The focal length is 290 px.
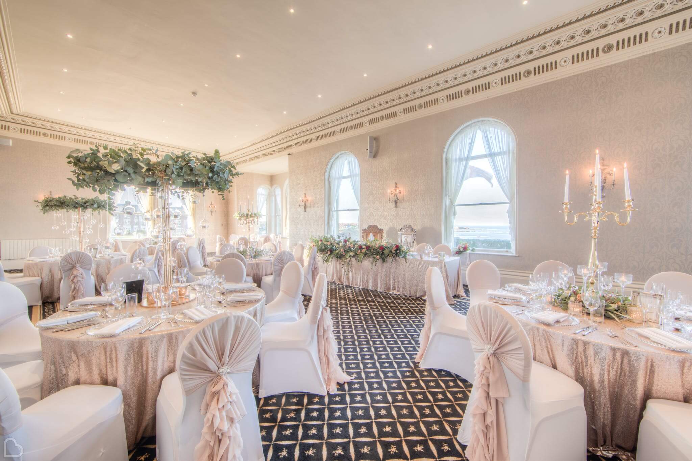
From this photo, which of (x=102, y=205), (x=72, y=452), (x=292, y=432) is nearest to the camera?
(x=72, y=452)

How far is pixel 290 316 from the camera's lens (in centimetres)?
328

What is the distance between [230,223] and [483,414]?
563 inches

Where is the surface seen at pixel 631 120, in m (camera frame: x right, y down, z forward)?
(4.60, -1.77, 4.72)

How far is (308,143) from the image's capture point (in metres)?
10.1

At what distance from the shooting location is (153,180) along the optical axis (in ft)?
8.18

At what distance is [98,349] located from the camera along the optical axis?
177 centimetres

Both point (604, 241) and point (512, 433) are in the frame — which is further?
point (604, 241)

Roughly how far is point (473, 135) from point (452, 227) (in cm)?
214

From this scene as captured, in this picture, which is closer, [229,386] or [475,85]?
[229,386]

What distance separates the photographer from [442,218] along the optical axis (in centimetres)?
695

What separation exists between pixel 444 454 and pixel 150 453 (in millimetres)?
1935

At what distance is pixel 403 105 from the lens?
7.50 meters

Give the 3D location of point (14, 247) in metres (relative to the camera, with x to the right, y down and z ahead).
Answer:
(-9.91, 0.50, 8.73)

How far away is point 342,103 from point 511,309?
24.8 ft

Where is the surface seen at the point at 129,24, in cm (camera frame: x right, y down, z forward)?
(-354, -338, 479)

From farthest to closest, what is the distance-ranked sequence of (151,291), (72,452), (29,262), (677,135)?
(29,262), (677,135), (151,291), (72,452)

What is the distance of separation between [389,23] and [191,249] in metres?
5.87

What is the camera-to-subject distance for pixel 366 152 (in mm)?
8523

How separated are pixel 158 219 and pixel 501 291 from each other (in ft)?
10.7

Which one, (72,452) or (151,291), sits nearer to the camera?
(72,452)

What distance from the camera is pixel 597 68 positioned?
195 inches

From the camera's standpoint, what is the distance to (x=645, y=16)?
4410 millimetres
